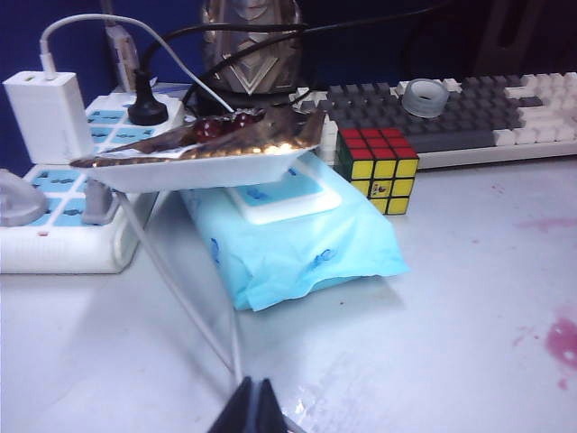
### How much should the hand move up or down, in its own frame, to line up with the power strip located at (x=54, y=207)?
2.3 inches down

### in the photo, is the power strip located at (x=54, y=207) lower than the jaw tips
no

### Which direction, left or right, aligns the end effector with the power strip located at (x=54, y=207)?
left

